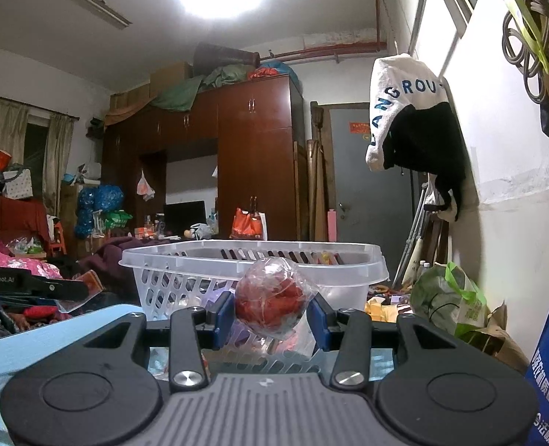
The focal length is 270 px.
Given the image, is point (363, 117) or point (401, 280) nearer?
point (401, 280)

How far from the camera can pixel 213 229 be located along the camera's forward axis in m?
2.84

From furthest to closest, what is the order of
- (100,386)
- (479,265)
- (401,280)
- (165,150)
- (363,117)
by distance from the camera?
(165,150) > (363,117) > (401,280) > (479,265) > (100,386)

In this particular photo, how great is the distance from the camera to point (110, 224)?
278.4 centimetres

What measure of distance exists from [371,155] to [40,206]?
3525mm

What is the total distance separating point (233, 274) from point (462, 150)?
48.79 inches

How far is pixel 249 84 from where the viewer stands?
2.56 metres

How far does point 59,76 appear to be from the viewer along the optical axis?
2.67 metres

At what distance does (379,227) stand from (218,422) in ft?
8.85

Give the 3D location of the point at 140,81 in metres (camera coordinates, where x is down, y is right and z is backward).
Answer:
(-2.183, -2.025, -3.434)

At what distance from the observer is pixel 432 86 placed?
1.11 m

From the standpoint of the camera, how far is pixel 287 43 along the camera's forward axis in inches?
112.56

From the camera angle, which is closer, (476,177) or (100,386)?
(100,386)

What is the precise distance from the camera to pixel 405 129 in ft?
3.47

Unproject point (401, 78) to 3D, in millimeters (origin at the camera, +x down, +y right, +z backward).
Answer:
(-703, 618, -1101)

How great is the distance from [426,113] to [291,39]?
2.53 m

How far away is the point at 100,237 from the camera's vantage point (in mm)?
2715

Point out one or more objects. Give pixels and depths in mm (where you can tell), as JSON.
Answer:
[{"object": "round red sweet", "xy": [270, 303], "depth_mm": 118}, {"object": "clear basket", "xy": [254, 253]}]
